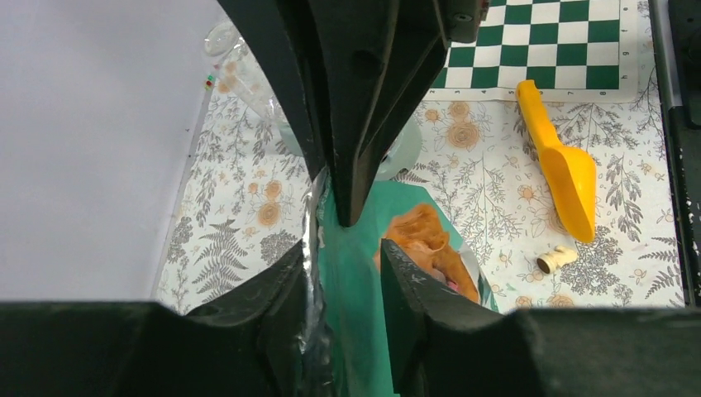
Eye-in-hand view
Find the distance between the spot at pixel (453, 100) and the camera.
Approximately 52.5 cm.

Of the two, the spot at pixel (384, 55) and the spot at pixel (111, 243), which is closest to the camera?
The spot at pixel (384, 55).

The spot at pixel (662, 182) vs the spot at pixel (185, 311): is the first one nearer the camera? True or false?
True.

Could you tell me how far apart the spot at pixel (662, 182) and the spot at pixel (453, 100) really are?
Approximately 27.3 cm.

Report the depth value at the spot at pixel (283, 215).
Approximately 55.2 cm.

How far do you reckon the spot at pixel (384, 55) is from the spot at pixel (111, 243)?
Approximately 59.2 cm.

camera to the spot at pixel (418, 58) distance pls
Approximately 11.6 cm.

How far is the spot at pixel (418, 58) from the spot at pixel (185, 311)?
Approximately 56.4 cm.

